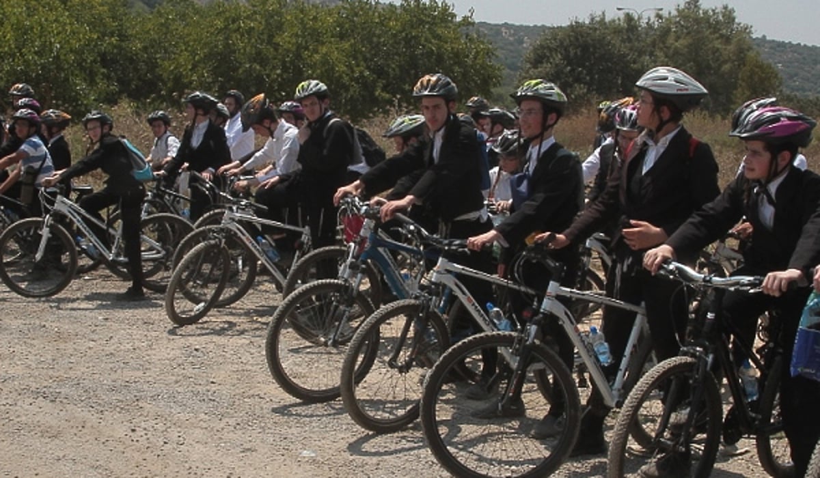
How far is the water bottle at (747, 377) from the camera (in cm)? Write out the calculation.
Opposite edges: (744, 360), (756, 399)
Actual size: about 19.7 cm
Size in pixels = sqrt((756 - 744)^2 + (399 - 360)^2) = 41 px
Focal length: about 1070 px
Depth = focal length * actual size / size in pixels = 1070 * 19.7 / 41 = 514.1 cm
